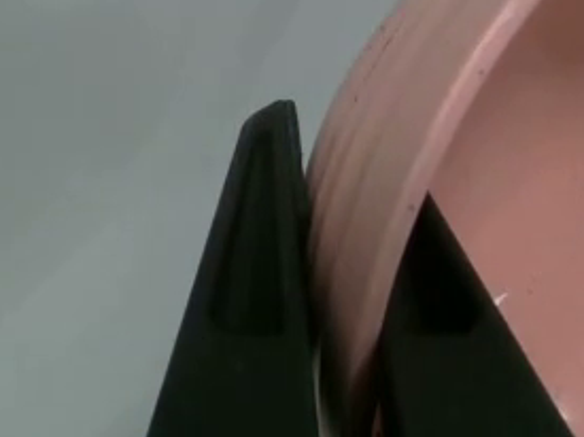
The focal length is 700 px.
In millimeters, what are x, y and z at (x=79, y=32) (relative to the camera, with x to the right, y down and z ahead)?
(-71, -62, 227)

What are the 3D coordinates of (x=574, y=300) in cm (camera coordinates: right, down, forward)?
(6.5, 1.9, 16.3)

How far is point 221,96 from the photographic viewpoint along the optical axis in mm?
303

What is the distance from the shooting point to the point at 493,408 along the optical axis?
71mm

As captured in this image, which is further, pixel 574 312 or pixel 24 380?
pixel 24 380

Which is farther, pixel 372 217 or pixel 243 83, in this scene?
pixel 243 83

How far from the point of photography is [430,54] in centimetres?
8.3

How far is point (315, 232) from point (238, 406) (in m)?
0.03

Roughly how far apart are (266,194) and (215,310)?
0.02m

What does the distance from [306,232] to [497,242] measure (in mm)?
74

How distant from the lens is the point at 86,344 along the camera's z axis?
14.61 inches

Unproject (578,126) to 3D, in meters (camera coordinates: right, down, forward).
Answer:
(0.062, -0.020, 0.151)

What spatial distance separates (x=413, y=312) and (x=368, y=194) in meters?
0.02

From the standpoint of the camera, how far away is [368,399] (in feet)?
0.27

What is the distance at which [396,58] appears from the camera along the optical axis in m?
0.09

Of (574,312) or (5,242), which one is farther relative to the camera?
(5,242)

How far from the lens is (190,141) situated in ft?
1.02

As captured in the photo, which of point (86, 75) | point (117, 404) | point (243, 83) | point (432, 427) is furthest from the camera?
point (117, 404)

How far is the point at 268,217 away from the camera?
9.5 cm

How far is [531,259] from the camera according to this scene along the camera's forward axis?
159mm

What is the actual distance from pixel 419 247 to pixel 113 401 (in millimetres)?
395

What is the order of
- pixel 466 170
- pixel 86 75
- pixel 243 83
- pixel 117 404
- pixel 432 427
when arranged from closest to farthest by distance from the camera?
pixel 432 427 < pixel 466 170 < pixel 86 75 < pixel 243 83 < pixel 117 404

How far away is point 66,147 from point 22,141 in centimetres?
2.0
